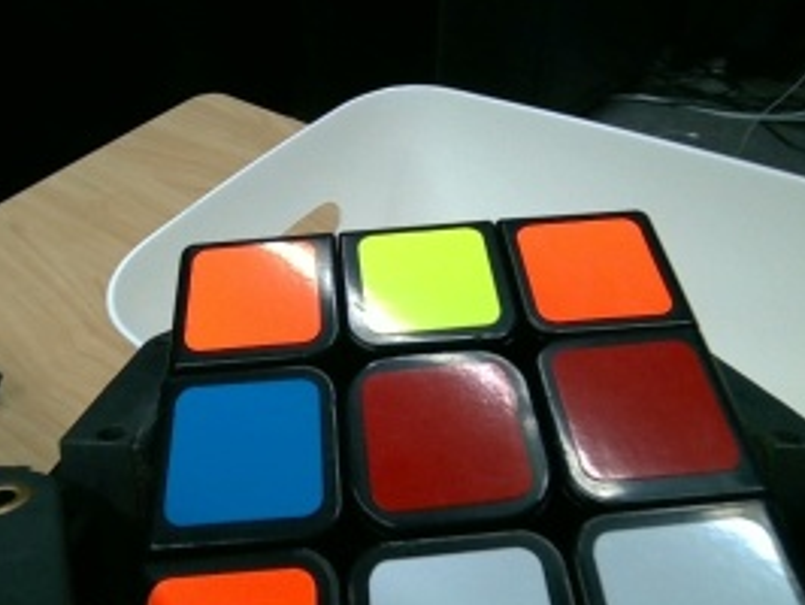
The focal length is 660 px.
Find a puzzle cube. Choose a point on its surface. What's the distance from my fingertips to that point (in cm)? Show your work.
Where the fingertips would meet: pixel (413, 398), depth ≈ 11.2 cm
Puzzle cube: pixel (434, 464), depth ≈ 7.1 cm
Ahead = object depth − fingertip depth = 7.1 − 11.2 = -4.1 cm
Right of the fingertips ≈ -0.1 cm
Down from the fingertips ≈ 0.4 cm
Distance = √(ahead² + right² + down²) = √((-4.1)² + (-0.1)² + 0.4²) = 4.1 cm
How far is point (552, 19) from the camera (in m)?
1.381
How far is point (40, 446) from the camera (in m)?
0.361
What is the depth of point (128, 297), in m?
0.220
